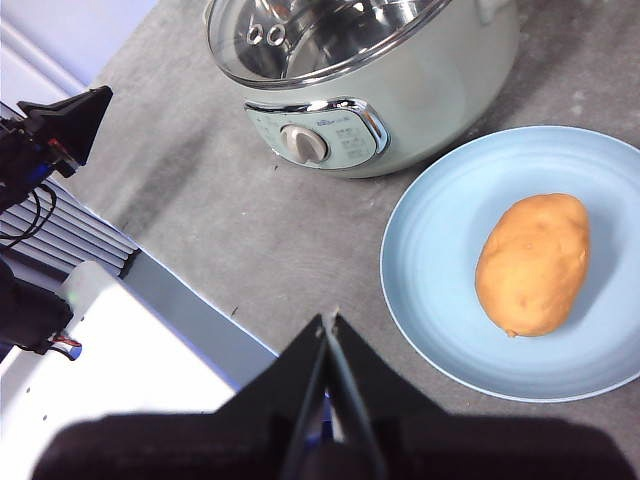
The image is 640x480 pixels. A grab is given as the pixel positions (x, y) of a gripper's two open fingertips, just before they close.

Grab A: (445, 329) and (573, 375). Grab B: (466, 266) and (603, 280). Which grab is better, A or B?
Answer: B

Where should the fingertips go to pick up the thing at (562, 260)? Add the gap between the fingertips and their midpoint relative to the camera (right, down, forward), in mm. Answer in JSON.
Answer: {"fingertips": [[470, 250], [603, 290]], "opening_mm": 82, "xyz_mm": [131, 20, 292]}

